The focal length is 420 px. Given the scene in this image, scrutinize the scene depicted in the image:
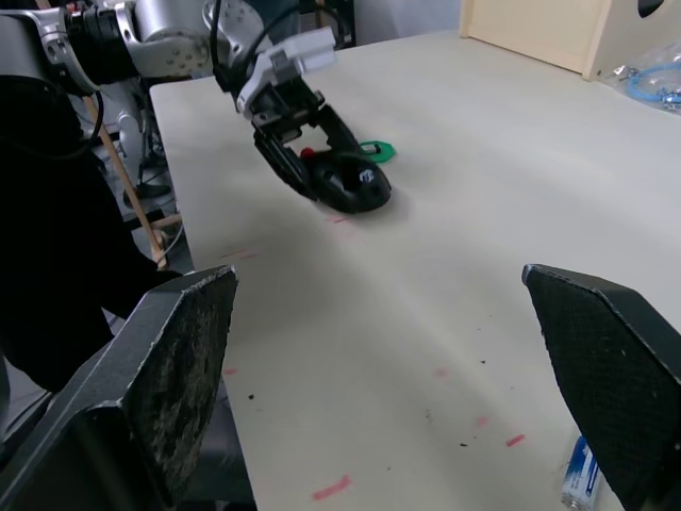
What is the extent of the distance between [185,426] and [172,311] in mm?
20

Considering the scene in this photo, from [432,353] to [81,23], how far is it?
1.260 ft

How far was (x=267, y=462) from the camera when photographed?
223 millimetres

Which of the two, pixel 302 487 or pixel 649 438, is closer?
pixel 649 438

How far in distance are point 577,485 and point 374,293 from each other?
168 mm

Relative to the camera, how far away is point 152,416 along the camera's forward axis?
6.1cm

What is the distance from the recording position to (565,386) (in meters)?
0.086

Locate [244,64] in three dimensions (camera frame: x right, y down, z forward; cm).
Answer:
(-8.1, -15.4, 34.7)

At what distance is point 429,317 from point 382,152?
0.238 metres

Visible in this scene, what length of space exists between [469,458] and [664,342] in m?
0.182

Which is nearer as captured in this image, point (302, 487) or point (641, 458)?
point (641, 458)

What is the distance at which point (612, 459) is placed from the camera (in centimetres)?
7.1

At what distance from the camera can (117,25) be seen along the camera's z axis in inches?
13.48

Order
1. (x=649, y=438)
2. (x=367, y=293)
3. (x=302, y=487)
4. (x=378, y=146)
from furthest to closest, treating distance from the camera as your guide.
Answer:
(x=378, y=146)
(x=367, y=293)
(x=302, y=487)
(x=649, y=438)

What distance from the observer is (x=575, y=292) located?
0.080 meters

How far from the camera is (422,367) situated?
0.263 meters

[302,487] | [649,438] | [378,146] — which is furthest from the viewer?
[378,146]

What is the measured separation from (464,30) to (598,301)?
0.958 m

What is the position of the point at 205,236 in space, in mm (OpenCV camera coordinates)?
(-124, -12, 383)

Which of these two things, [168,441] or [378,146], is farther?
[378,146]

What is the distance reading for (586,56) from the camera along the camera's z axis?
0.656 metres

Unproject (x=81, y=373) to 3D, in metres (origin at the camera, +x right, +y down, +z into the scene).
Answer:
(-0.037, 0.018, 0.059)

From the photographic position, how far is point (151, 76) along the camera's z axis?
0.369 meters
